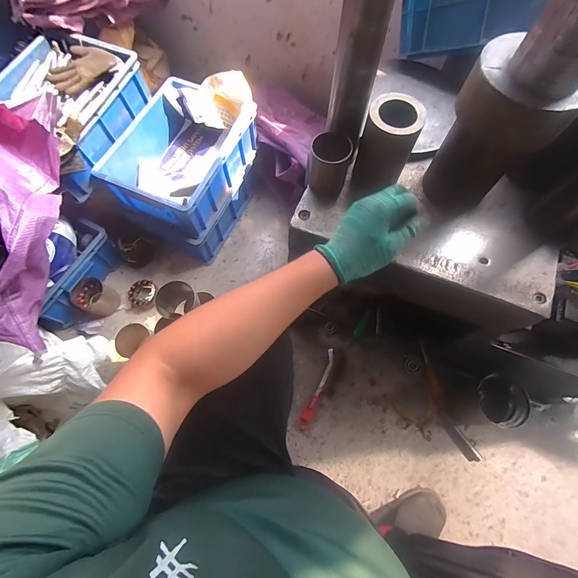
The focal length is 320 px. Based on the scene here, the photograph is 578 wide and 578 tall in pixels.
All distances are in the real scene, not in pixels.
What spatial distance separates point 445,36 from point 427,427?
909 millimetres

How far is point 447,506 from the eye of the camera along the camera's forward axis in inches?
31.12

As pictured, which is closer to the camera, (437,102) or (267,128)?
(437,102)

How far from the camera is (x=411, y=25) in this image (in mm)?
635

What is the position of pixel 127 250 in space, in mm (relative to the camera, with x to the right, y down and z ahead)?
(-484, -116, 945)

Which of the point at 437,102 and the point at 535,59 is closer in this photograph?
the point at 535,59

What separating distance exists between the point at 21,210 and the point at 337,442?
2.705 ft

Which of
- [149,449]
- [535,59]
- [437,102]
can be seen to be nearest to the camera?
[149,449]

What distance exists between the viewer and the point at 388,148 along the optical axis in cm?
54.6

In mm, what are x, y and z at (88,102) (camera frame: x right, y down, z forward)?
(-514, -478, 810)

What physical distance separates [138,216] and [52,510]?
84.0 cm

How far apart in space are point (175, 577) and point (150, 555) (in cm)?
2.1

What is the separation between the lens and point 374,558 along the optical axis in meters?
0.34

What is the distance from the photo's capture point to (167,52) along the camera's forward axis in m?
1.20

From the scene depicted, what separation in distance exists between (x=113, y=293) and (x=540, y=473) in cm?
127.9

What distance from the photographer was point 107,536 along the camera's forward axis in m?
0.21

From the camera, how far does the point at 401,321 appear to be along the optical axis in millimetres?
901

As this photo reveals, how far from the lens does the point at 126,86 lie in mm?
822

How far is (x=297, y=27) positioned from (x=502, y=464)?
1.40 metres

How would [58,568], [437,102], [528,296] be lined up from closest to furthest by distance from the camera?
[58,568] → [528,296] → [437,102]

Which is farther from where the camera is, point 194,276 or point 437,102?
point 194,276

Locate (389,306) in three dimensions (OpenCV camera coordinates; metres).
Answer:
(0.290, 0.049, 0.910)

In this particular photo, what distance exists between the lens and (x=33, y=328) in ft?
1.42
